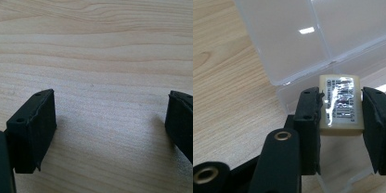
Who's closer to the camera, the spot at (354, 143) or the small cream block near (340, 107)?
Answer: The small cream block near (340, 107)
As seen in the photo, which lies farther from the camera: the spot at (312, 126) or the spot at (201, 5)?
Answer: The spot at (201, 5)
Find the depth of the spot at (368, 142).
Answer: 8.5 centimeters
